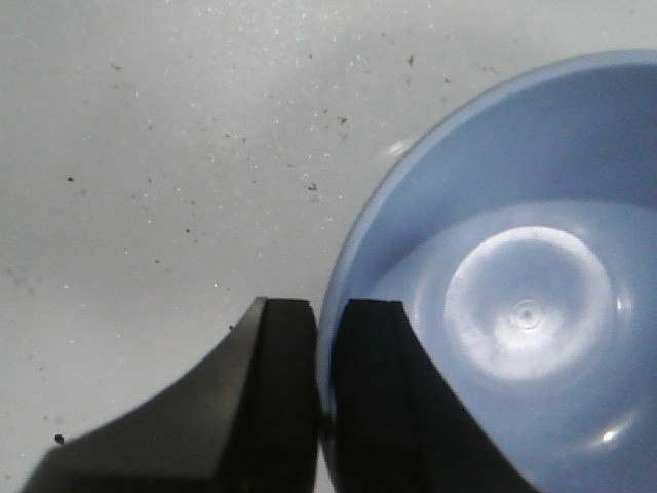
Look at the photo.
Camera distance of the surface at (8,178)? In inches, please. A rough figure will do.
6 inches
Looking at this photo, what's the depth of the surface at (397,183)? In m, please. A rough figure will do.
0.12 metres
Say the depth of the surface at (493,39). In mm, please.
160 millimetres
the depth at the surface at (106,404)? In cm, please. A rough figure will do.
16 centimetres
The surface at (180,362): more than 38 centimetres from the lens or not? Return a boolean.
false
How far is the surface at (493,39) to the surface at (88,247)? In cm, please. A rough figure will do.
14 centimetres
